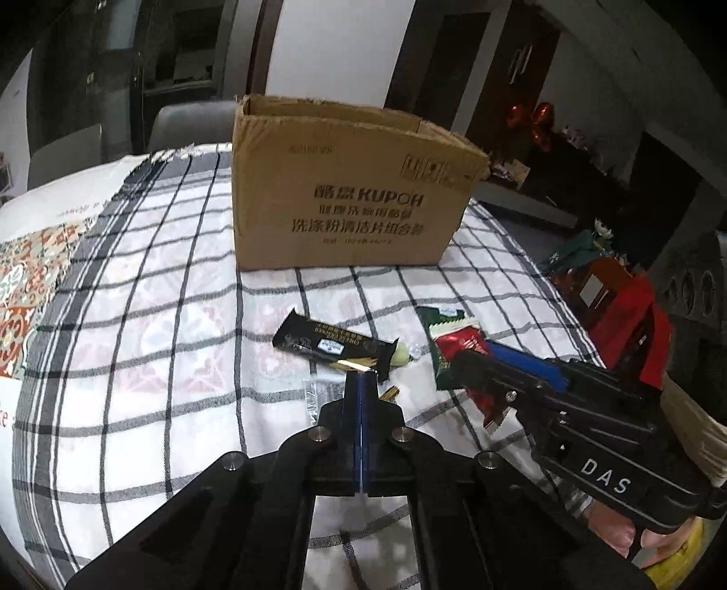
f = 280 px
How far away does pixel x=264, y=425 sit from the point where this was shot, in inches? Close to 6.7 in.
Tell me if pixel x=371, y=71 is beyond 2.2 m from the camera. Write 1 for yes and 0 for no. 0
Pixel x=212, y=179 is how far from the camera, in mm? Looks like 383 mm.
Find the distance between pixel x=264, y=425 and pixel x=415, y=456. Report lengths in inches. It's about 5.2 in.
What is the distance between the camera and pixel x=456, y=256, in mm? About 364 mm from the camera.
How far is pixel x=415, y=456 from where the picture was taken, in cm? 7.0 cm.
